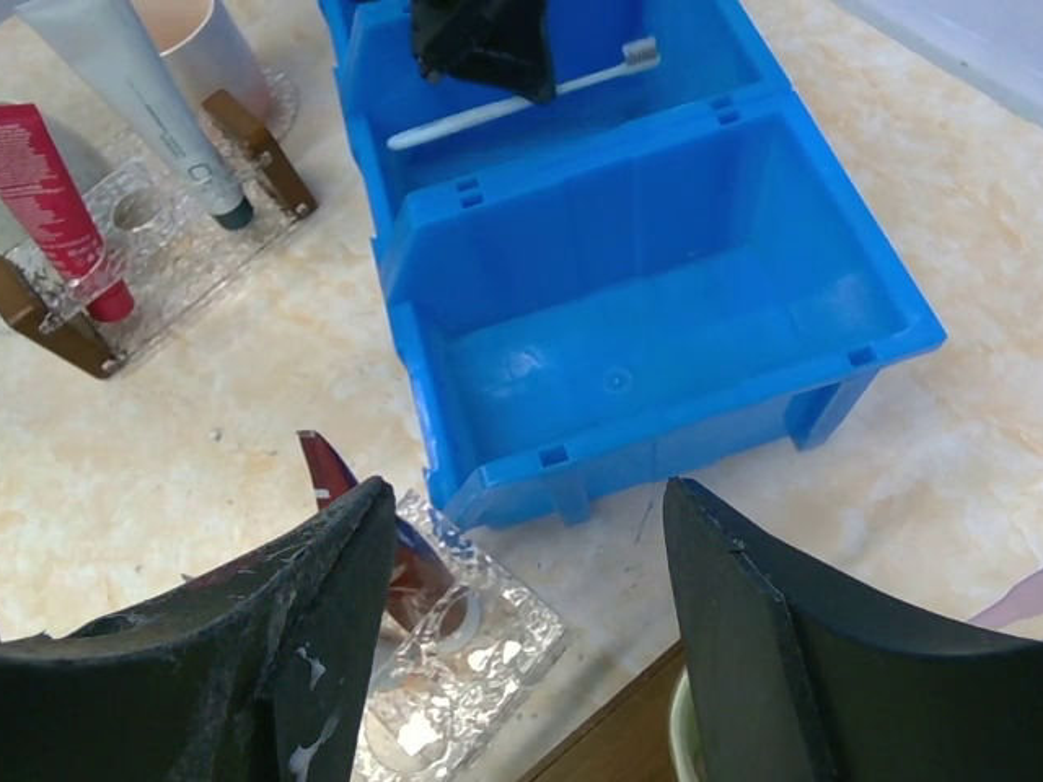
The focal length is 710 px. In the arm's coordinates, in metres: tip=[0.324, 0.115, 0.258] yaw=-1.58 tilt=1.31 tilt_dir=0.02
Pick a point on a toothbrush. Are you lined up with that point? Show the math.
Toothbrush: pixel (639, 49)
Where the gripper would land if it went straight down: (587, 634)
Gap right in the picture ≈ 0.043 m
Gap up in the picture ≈ 0.346 m
Picture right, in the arm's axes = (cos(yaw), sin(yaw)) = (cos(-1.58), sin(-1.58)) = (-0.009, -1.000)
Picture up, in the arm's axes = (-sin(yaw), cos(yaw)) = (1.000, -0.009)
Move = gap right × picture right + gap up × picture up = 0.043 × (-0.009, -1.000) + 0.346 × (1.000, -0.009) = (0.346, -0.046) m
New position = tip + move = (0.324, 0.115) + (0.346, -0.046) = (0.670, 0.069) m
Length of the move = √(0.346² + (-0.046)²) = 0.349 m
Lined up (within 0.02 m)? 0.349 ≥ 0.02, so no
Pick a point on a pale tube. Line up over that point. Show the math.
Pale tube: pixel (136, 85)
Where the gripper would land if it went straight down: (587, 634)
Gap right in the picture ≈ -0.237 m
Gap up in the picture ≈ 0.272 m
Picture right, in the arm's axes = (cos(yaw), sin(yaw)) = (cos(-1.58), sin(-1.58)) = (-0.009, -1.000)
Picture up, in the arm's axes = (-sin(yaw), cos(yaw)) = (1.000, -0.009)
Move = gap right × picture right + gap up × picture up = -0.237 × (-0.009, -1.000) + 0.272 × (1.000, -0.009) = (0.274, 0.235) m
New position = tip + move = (0.324, 0.115) + (0.274, 0.235) = (0.598, 0.350) m
Length of the move = √(0.274² + 0.235²) = 0.361 m
Lined up before moving (within 0.02 m)? 0.361 ≥ 0.02, so no
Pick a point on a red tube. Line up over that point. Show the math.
Red tube: pixel (0, 134)
Where the gripper would land if it went straight down: (587, 634)
Gap right in the picture ≈ -0.293 m
Gap up in the picture ≈ 0.230 m
Picture right, in the arm's axes = (cos(yaw), sin(yaw)) = (cos(-1.58), sin(-1.58)) = (-0.009, -1.000)
Picture up, in the arm's axes = (-sin(yaw), cos(yaw)) = (1.000, -0.009)
Move = gap right × picture right + gap up × picture up = -0.293 × (-0.009, -1.000) + 0.230 × (1.000, -0.009) = (0.233, 0.291) m
New position = tip + move = (0.324, 0.115) + (0.233, 0.291) = (0.557, 0.406) m
Length of the move = √(0.233² + 0.291²) = 0.373 m
Lined up before moving (within 0.02 m)? 0.373 ≥ 0.02, so no
